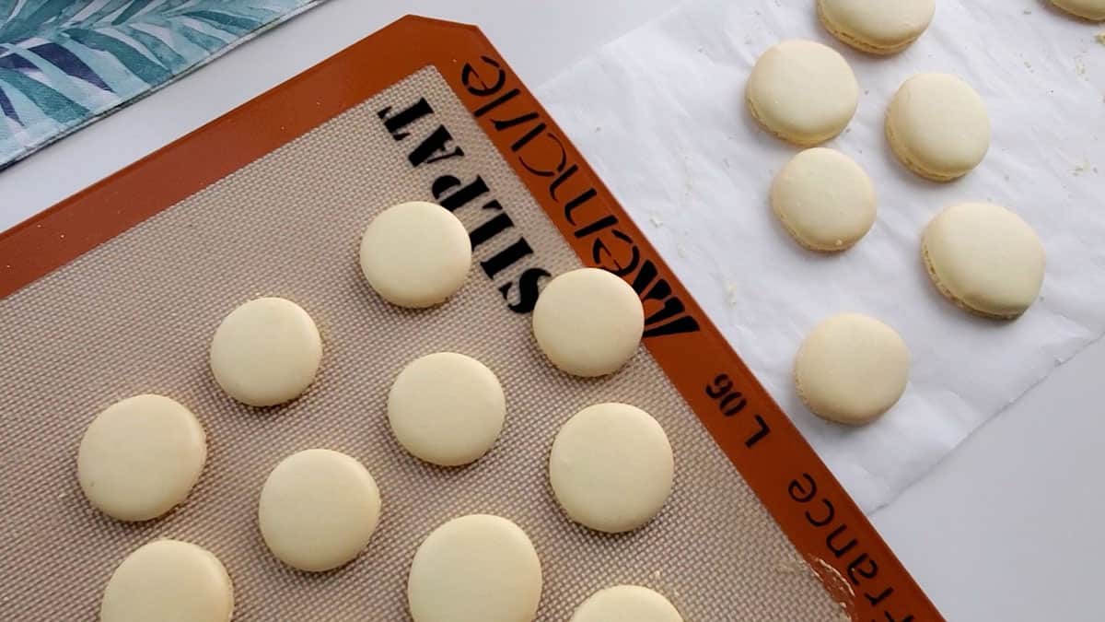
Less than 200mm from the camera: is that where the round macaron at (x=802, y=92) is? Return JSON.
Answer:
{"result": false}
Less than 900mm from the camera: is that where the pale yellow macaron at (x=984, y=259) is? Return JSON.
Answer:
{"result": true}
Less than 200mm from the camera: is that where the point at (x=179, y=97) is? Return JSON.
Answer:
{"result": false}
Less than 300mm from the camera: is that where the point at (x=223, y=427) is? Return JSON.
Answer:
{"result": false}
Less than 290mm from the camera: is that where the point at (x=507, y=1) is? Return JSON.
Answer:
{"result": false}
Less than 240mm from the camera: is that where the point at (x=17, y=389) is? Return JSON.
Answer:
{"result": false}
